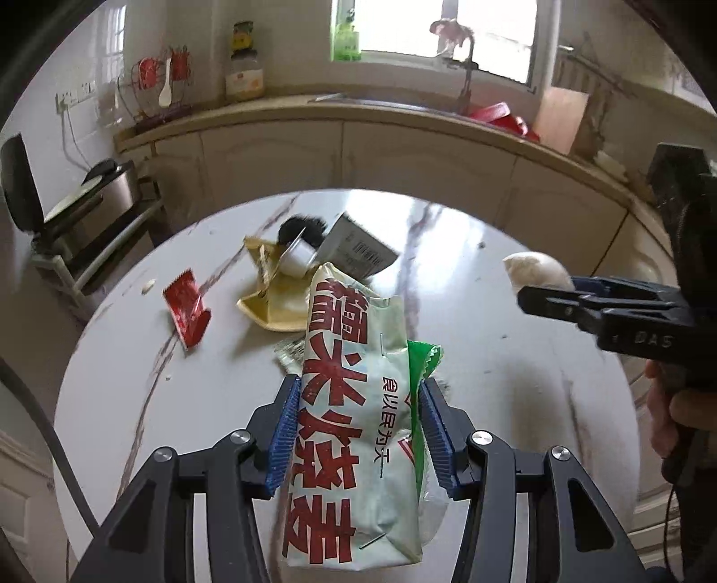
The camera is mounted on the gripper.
the spot at (189, 123) camera distance - 0.577 meters.
extra depth of the spot at (209, 219) over the spot at (210, 290) - 0.091 meters.
the spot at (167, 132) depth value - 0.592 meters.
depth to the spot at (418, 134) - 0.561 meters.
range to the spot at (528, 145) - 0.512 meters.
the spot at (322, 528) camera range - 0.077 meters.
